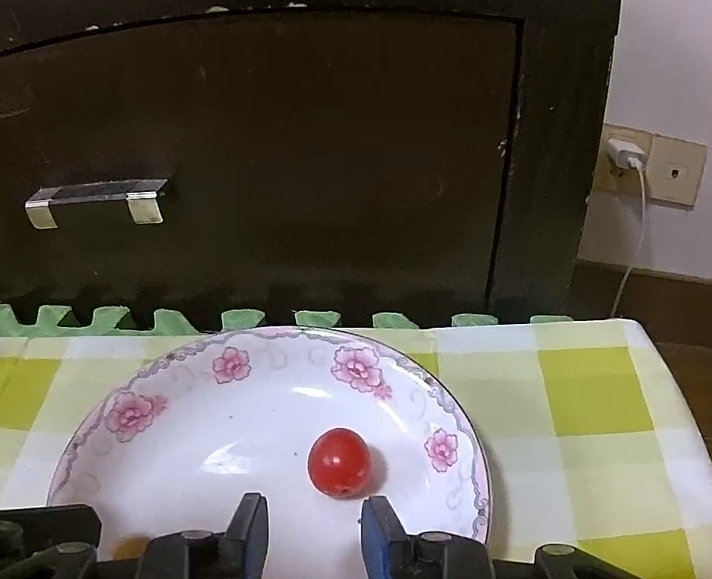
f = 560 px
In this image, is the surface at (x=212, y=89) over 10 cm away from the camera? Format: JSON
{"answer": true}
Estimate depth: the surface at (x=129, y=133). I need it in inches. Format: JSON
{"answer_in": 11.5}
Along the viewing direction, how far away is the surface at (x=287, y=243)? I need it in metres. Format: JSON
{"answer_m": 0.324}
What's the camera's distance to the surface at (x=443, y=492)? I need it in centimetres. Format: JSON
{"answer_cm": 22.2}
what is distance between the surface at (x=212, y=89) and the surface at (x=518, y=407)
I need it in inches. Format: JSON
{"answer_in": 8.9}
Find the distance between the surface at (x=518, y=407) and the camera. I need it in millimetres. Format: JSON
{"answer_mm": 279}
